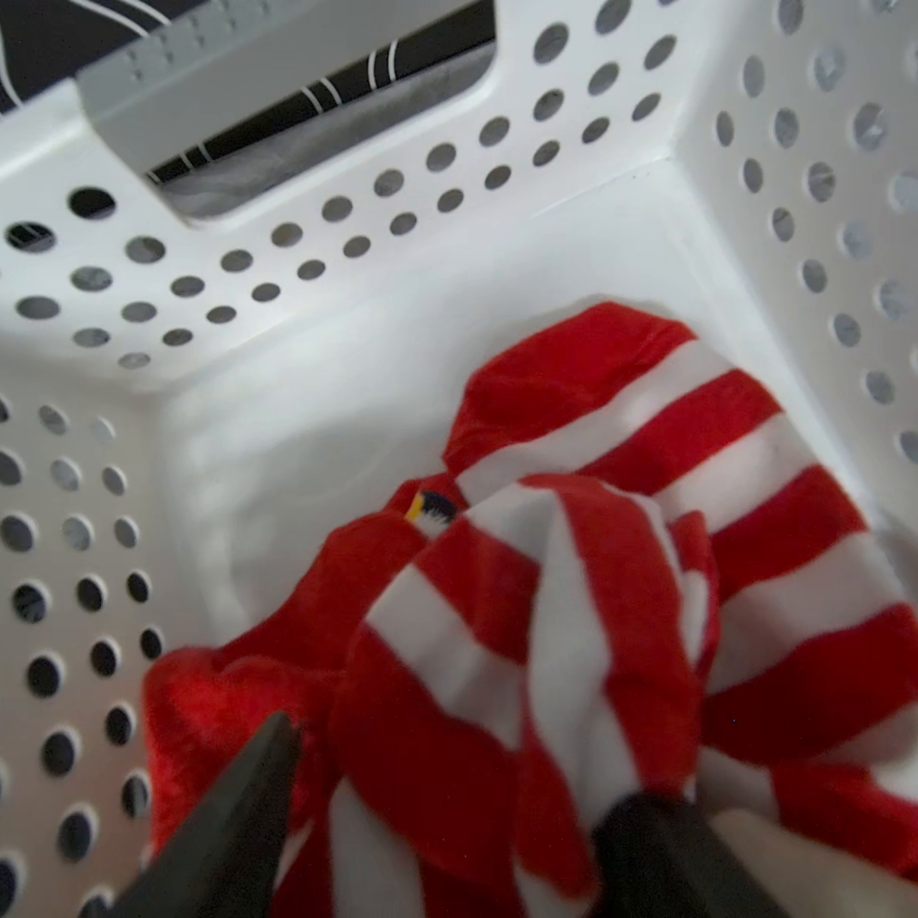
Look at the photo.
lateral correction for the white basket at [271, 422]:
Left.
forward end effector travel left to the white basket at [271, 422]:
87 millimeters.
